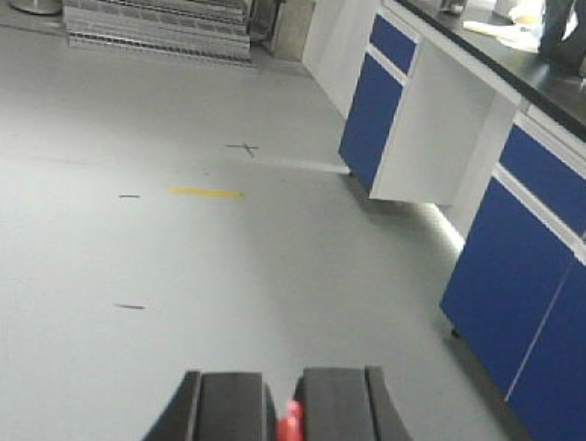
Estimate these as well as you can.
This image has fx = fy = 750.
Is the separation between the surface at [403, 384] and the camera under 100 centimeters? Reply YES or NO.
NO
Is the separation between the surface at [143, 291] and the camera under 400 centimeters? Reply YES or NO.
YES
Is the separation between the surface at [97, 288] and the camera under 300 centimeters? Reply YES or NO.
YES
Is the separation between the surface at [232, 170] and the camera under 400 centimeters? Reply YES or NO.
YES
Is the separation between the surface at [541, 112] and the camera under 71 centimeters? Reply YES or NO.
NO
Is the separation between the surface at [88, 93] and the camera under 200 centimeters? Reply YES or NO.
NO
